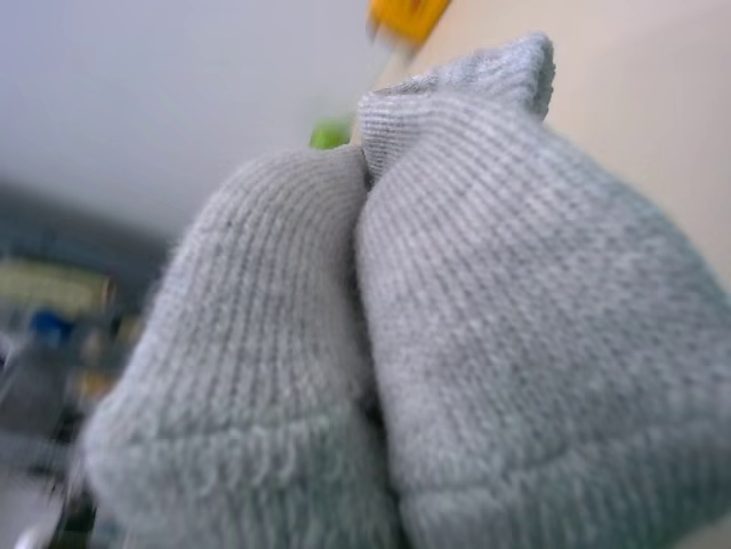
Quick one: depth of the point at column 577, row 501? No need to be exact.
Roughly 0.07m from the viewpoint.
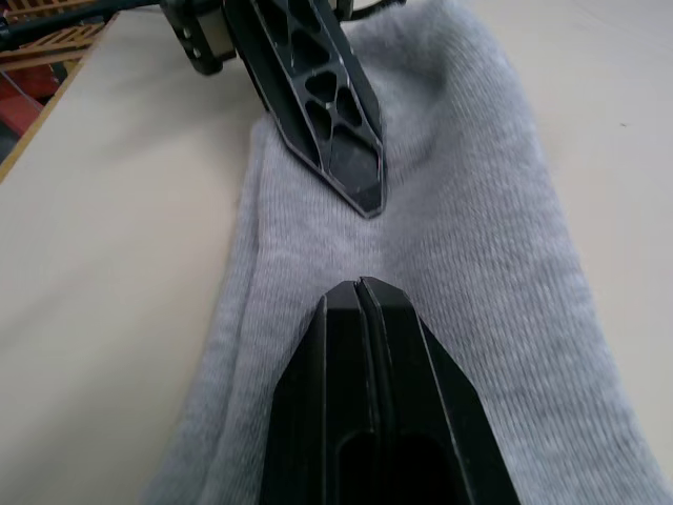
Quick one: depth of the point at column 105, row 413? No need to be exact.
Roughly 0.08m from the viewpoint.
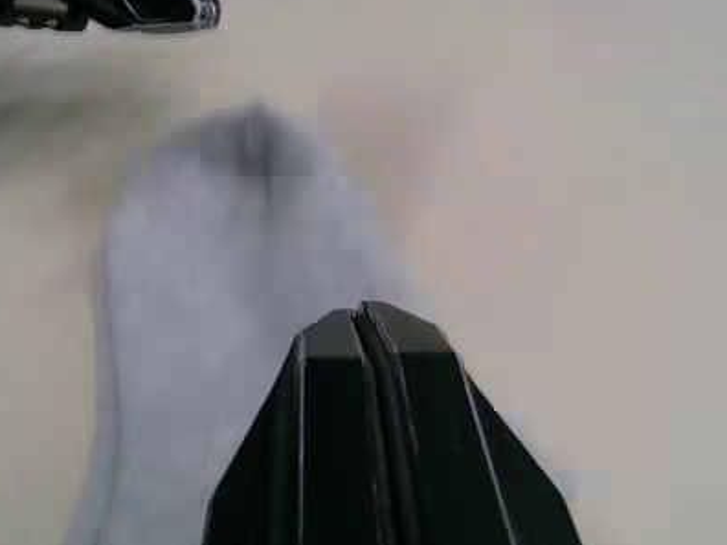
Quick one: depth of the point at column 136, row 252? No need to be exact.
Roughly 0.20m from the viewpoint.
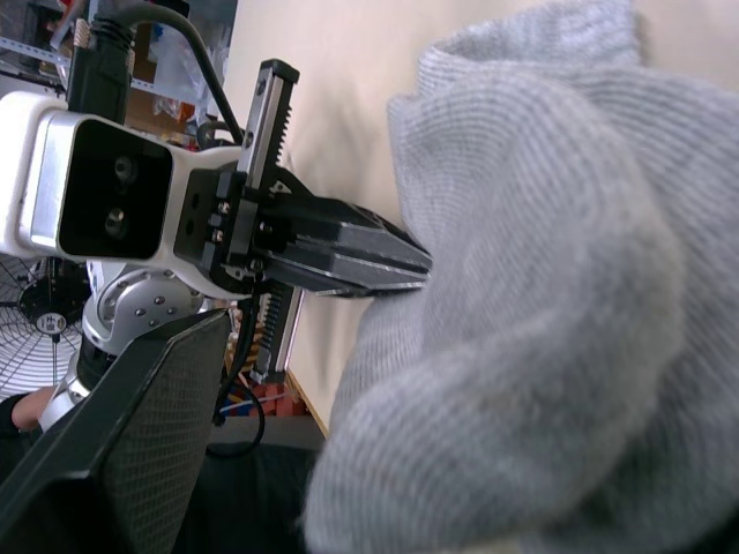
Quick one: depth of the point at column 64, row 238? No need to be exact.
Roughly 0.12m from the viewpoint.
